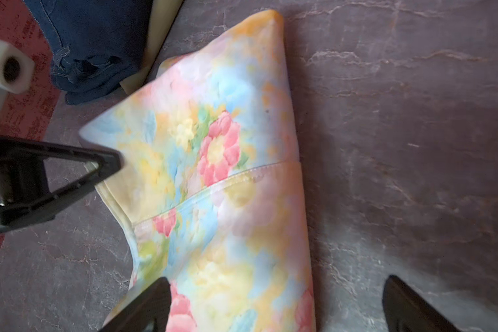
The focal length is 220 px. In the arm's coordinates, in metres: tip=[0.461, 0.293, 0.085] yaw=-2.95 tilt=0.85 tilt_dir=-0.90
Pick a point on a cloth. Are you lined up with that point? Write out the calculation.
Cloth: pixel (228, 212)
Where the gripper would land if lowered straight down: (303, 277)
Gap right in the image: about -0.039 m
Gap up in the image: about 0.034 m
Image right, in the arm's axes = (cos(yaw), sin(yaw)) = (cos(-2.95), sin(-2.95)) = (-0.982, -0.190)
Image up, in the arm's axes = (-sin(yaw), cos(yaw)) = (0.190, -0.982)
Move = gap right * image right + gap up * image up = -0.039 * (-0.982, -0.190) + 0.034 * (0.190, -0.982) = (0.045, -0.026) m
New position = tip + move = (0.461, 0.293) + (0.045, -0.026) = (0.506, 0.267) m
Distance to move = sqrt(0.045^2 + (-0.026)^2) = 0.052 m
Lined up (within 0.02 m)? 0.052 >= 0.02, so no
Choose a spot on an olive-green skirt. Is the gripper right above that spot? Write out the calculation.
Olive-green skirt: pixel (163, 25)
Where the gripper would land if lowered straight down: (303, 277)
Gap right in the image: about -0.182 m
Gap up in the image: about 0.257 m
Image right, in the arm's axes = (cos(yaw), sin(yaw)) = (cos(-2.95), sin(-2.95)) = (-0.982, -0.190)
Image up, in the arm's axes = (-sin(yaw), cos(yaw)) = (0.190, -0.982)
Move = gap right * image right + gap up * image up = -0.182 * (-0.982, -0.190) + 0.257 * (0.190, -0.982) = (0.228, -0.218) m
New position = tip + move = (0.461, 0.293) + (0.228, -0.218) = (0.689, 0.075) m
Distance to move = sqrt(0.228^2 + (-0.218)^2) = 0.315 m
Lined up (within 0.02 m)? 0.315 >= 0.02, so no
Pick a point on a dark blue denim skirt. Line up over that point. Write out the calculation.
Dark blue denim skirt: pixel (92, 25)
Where the gripper would land if lowered straight down: (303, 277)
Gap right in the image: about -0.234 m
Gap up in the image: about 0.236 m
Image right, in the arm's axes = (cos(yaw), sin(yaw)) = (cos(-2.95), sin(-2.95)) = (-0.982, -0.190)
Image up, in the arm's axes = (-sin(yaw), cos(yaw)) = (0.190, -0.982)
Move = gap right * image right + gap up * image up = -0.234 * (-0.982, -0.190) + 0.236 * (0.190, -0.982) = (0.275, -0.187) m
New position = tip + move = (0.461, 0.293) + (0.275, -0.187) = (0.736, 0.106) m
Distance to move = sqrt(0.275^2 + (-0.187)^2) = 0.333 m
Already lined up (within 0.02 m)? 0.333 >= 0.02, so no
